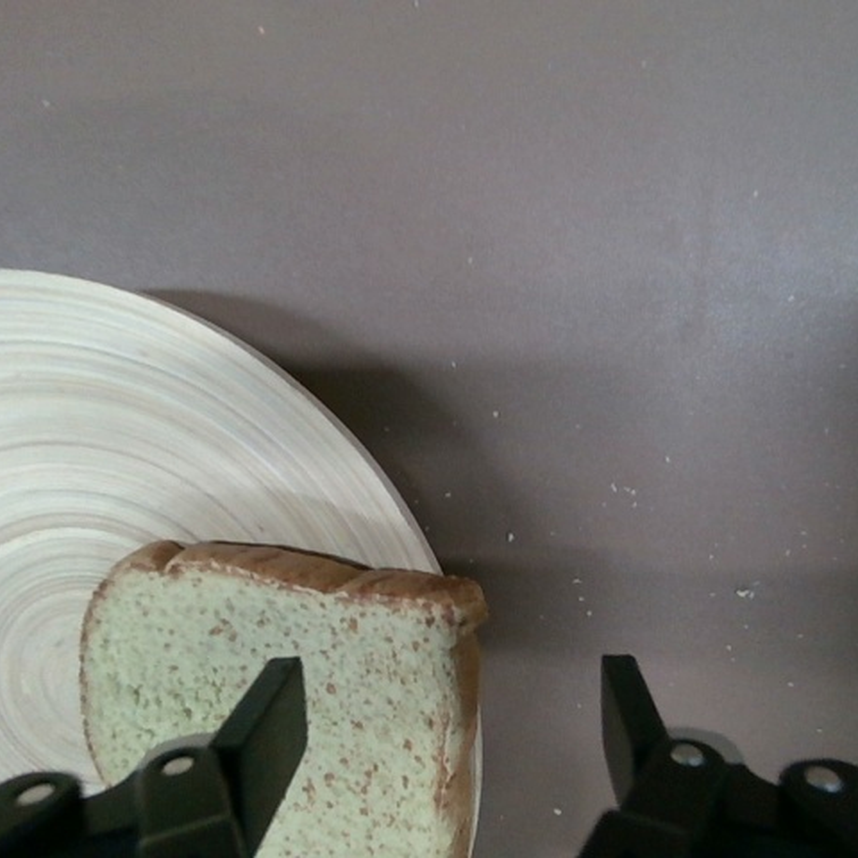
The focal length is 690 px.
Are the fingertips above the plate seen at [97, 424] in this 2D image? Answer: No.
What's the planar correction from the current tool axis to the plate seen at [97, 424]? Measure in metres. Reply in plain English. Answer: Go 0.12 m to the left and 0.05 m up.
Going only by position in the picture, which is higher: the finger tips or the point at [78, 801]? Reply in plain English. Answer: In the picture, the finger tips appear higher than the point at [78, 801].
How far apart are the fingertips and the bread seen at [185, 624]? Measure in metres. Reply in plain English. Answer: The bread is 0.09 m away.
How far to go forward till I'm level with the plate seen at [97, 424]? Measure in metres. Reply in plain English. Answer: Something like 0.07 m.
